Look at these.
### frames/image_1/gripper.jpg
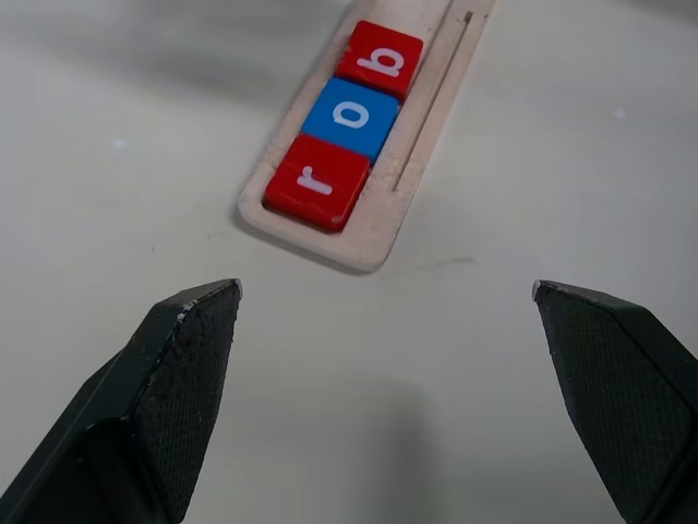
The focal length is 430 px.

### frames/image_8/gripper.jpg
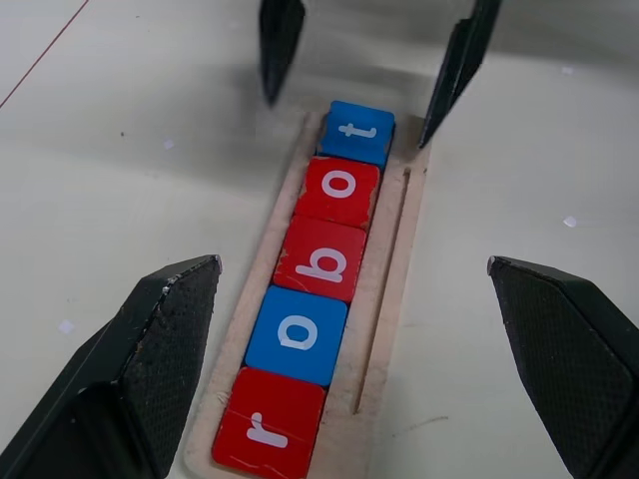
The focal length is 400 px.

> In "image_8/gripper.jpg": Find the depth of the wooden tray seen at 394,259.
Estimated at 0.160 m.
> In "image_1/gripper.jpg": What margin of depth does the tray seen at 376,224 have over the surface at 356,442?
The gap is 0.028 m.
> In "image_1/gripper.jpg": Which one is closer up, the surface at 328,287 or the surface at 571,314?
The surface at 571,314 sits closer.
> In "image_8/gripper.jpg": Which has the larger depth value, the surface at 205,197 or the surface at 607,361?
The more distant is the surface at 205,197.
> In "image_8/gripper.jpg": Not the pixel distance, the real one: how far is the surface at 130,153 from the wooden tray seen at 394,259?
About 0.138 m, straight-line.
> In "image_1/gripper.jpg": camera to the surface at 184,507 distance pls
Approximately 0.070 m.
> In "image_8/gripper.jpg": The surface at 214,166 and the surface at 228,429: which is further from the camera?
The surface at 214,166 is the more distant one.
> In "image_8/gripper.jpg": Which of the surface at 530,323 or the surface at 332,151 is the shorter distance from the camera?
That would be the surface at 530,323.
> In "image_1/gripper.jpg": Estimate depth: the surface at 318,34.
That's 0.196 m.
